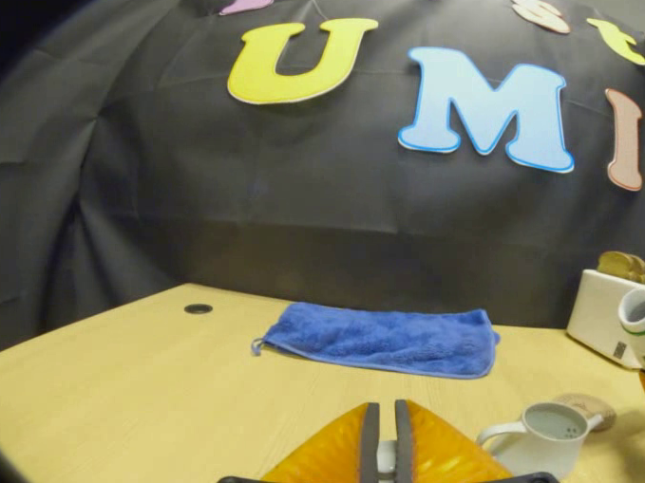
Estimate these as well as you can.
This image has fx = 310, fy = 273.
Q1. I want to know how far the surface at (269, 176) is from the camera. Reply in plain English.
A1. The surface at (269, 176) is at a depth of 0.656 m.

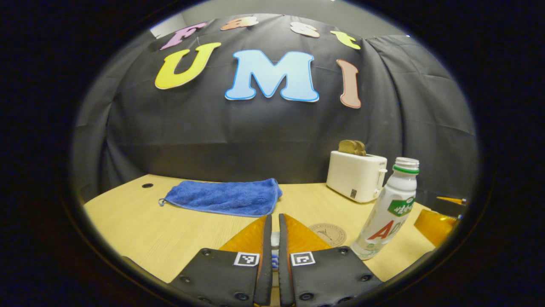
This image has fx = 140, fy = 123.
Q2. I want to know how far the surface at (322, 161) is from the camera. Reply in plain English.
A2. The surface at (322, 161) is at a depth of 0.585 m.

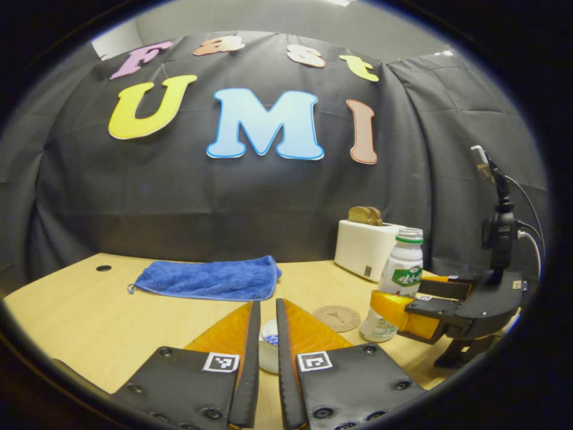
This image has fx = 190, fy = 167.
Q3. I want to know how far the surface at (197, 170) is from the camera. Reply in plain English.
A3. The surface at (197, 170) is at a depth of 0.558 m.

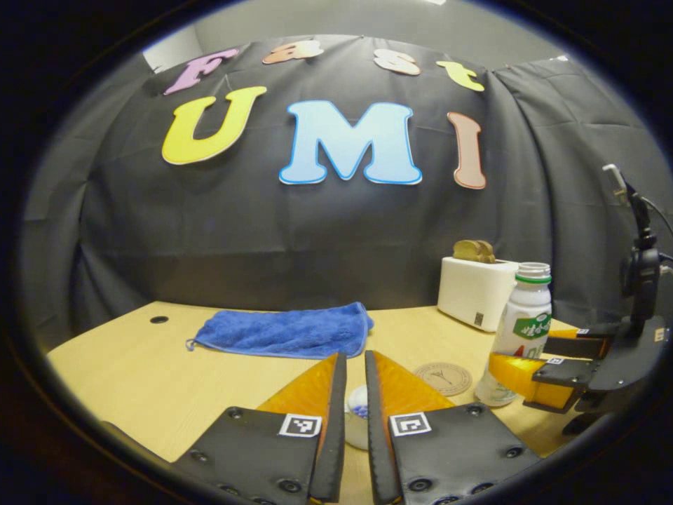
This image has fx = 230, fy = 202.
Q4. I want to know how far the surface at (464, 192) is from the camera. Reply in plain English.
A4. The surface at (464, 192) is at a depth of 0.604 m.

